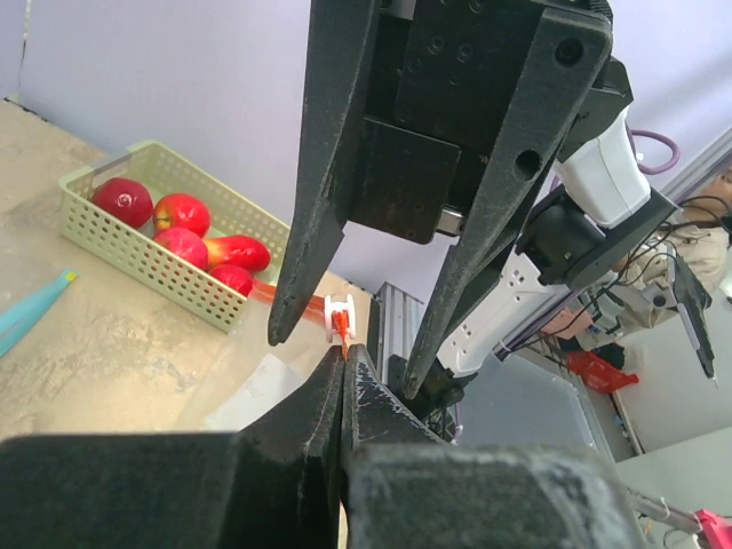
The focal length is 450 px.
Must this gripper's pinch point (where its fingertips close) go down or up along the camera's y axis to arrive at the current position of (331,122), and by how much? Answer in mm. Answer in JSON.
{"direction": "up", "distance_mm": 75}

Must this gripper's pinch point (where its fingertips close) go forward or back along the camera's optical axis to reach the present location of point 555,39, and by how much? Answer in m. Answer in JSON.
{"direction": "back", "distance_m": 0.021}

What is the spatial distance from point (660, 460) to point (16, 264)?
9.378 ft

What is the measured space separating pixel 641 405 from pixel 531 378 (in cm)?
227.3

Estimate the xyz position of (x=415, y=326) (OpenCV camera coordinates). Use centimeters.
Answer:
(8.9, 9.7, 90.2)

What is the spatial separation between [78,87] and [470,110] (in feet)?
2.714

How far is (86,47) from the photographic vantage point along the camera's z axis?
702 mm

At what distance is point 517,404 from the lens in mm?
919

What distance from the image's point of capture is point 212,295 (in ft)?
1.945

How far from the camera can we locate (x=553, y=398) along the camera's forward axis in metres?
1.008

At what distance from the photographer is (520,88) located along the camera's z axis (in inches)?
5.27

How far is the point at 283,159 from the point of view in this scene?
0.794 metres

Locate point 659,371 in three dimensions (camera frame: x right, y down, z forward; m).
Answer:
(1.815, 0.586, 2.779)

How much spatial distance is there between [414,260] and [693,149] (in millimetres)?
514

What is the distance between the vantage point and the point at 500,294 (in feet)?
1.767

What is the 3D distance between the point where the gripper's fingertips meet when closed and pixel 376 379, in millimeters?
36

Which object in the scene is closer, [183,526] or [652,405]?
[183,526]

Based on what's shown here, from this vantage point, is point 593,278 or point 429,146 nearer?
point 429,146

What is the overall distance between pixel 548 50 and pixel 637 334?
11.348ft

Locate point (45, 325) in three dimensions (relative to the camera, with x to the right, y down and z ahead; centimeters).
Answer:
(-37.1, 5.3, 50.0)

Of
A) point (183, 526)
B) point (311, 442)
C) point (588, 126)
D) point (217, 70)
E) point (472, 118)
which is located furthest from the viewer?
point (217, 70)

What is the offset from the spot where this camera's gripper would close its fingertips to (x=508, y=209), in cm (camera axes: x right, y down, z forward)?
(5.1, -4.6, -1.0)

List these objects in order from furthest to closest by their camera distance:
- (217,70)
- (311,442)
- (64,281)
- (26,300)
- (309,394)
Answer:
(217,70), (64,281), (26,300), (309,394), (311,442)

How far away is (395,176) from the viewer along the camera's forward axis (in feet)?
0.599

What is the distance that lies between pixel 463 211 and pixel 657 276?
2.988 feet

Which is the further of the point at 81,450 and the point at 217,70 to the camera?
the point at 217,70

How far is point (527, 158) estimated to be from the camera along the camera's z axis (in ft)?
0.460
